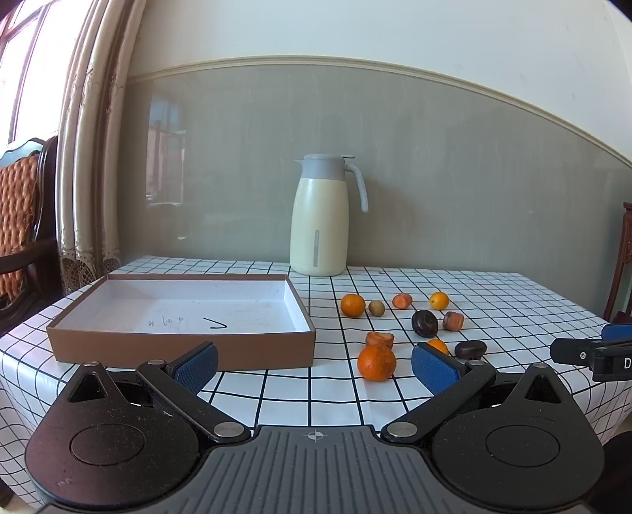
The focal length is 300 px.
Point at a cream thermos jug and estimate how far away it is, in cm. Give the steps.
Location: (319, 238)
Opposite edges: (324, 275), (335, 155)
Size in the image = √((335 − 324)² + (275 − 155)²) = 121 px
Actual size ≈ 26.7 cm
Distance from the camera = focal length × actual size / size in the image = 300 × 26.7 / 121 = 66.2 cm
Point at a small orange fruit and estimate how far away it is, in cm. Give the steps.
Location: (352, 306)
Opposite edges: (340, 305), (365, 305)
Size in the image = 365 − 340 = 25 px
Actual size ≈ 3.8 cm
Distance from the camera = focal length × actual size / size in the image = 300 × 3.8 / 25 = 45.6 cm
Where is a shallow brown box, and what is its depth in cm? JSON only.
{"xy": [130, 320], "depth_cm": 37.1}
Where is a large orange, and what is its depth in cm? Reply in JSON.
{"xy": [376, 361], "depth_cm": 29.1}
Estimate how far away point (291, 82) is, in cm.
66.1
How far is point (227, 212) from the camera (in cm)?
74.6
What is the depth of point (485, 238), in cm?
77.0
